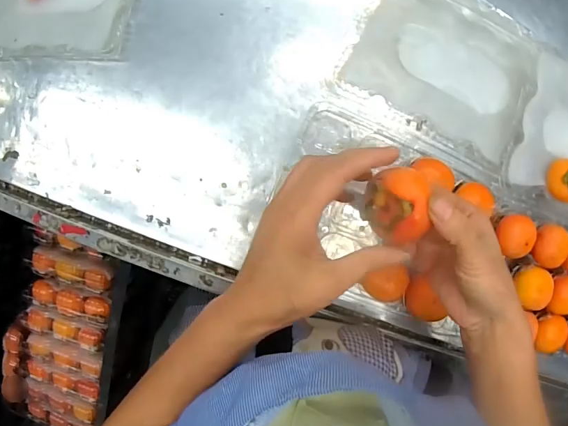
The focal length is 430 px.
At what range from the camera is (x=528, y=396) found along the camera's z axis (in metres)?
0.274

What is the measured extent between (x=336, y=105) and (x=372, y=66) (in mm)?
54

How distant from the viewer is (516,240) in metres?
0.383

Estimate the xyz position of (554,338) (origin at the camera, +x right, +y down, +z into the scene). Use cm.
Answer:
(31.9, 14.1, 41.9)

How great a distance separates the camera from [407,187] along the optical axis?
0.810 feet

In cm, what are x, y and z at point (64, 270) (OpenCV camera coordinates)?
(-32.4, 7.0, 56.8)

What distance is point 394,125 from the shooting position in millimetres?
423

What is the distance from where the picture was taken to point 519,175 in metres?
0.401

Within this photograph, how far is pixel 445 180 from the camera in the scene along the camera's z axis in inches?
15.65

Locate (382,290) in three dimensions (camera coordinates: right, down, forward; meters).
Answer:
(0.097, 0.076, 0.410)

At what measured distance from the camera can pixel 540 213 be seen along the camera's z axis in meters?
0.433

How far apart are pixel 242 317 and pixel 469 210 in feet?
0.554

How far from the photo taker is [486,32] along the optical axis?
1.327ft

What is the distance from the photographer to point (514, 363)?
27.5 centimetres
